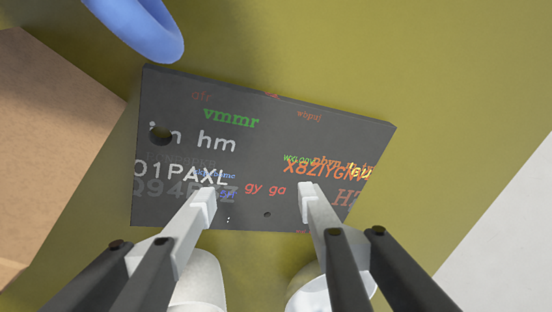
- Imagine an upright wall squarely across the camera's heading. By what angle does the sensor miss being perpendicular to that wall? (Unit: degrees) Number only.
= 35
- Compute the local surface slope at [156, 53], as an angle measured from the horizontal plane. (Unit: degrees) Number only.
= 49
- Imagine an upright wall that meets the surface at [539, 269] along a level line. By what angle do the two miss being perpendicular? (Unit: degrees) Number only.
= 90
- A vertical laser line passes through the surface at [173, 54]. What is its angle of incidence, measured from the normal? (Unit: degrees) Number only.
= 68
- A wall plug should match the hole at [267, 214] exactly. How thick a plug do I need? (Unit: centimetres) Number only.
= 0.5
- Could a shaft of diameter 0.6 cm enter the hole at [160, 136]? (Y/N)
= Y.
